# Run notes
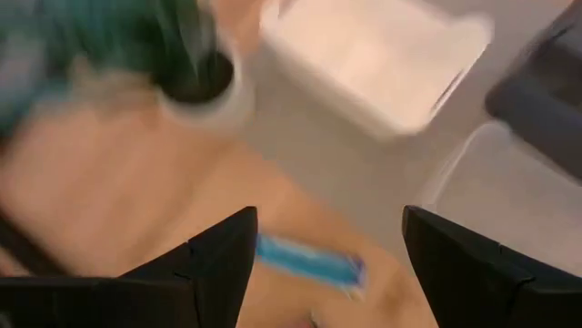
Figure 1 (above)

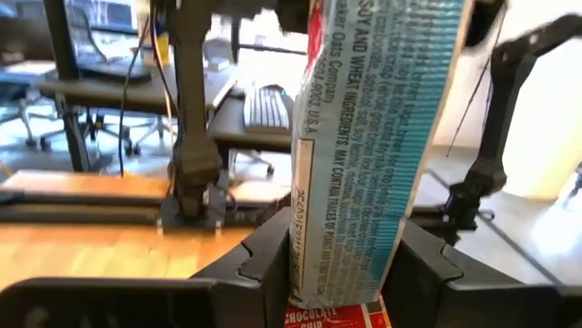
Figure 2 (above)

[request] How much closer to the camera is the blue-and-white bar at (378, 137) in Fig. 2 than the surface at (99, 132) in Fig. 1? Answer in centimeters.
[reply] 30.8 centimetres
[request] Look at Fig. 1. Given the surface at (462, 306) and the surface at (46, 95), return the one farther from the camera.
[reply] the surface at (46, 95)
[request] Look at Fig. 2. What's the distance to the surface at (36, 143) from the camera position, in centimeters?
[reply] 238.4 centimetres
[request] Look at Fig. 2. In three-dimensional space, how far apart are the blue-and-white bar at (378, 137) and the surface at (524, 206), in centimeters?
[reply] 334.3 centimetres
